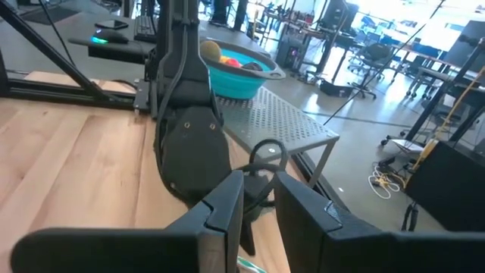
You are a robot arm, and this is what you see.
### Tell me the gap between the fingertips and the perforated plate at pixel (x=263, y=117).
approx. 38.3cm

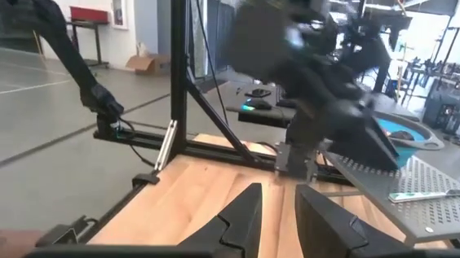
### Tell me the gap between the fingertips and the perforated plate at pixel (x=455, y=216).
approx. 43.0cm

